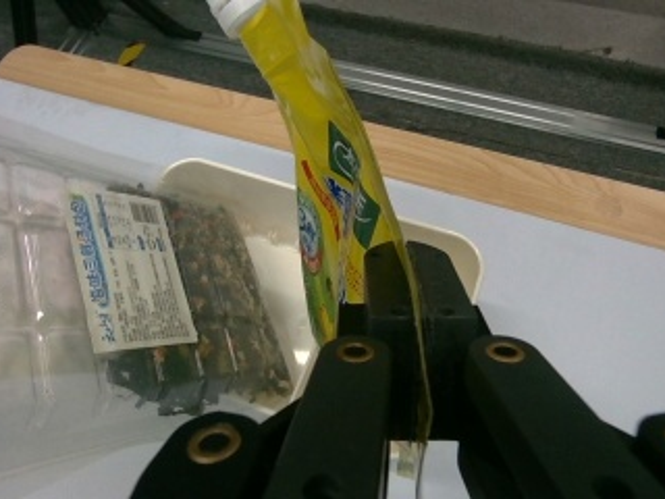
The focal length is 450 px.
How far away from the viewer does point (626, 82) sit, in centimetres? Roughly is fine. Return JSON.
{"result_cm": 115}
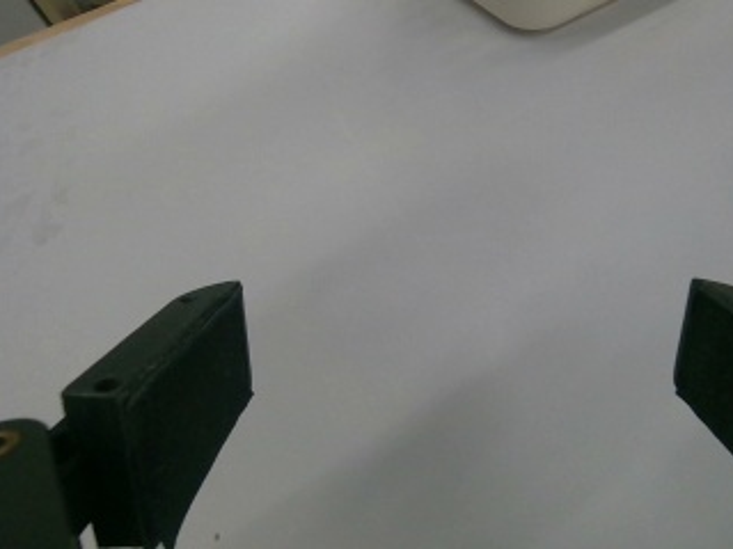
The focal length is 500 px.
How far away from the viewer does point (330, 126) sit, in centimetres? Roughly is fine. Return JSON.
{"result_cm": 23}
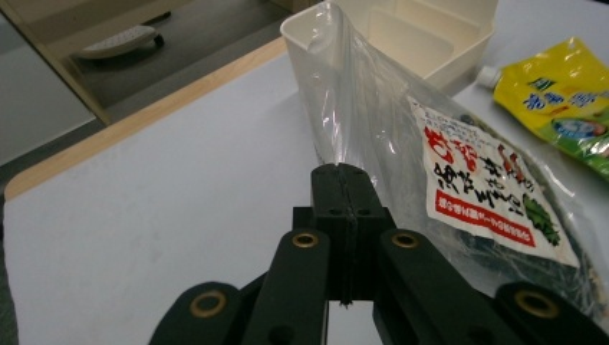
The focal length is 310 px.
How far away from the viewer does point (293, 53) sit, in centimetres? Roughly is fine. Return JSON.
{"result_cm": 34}
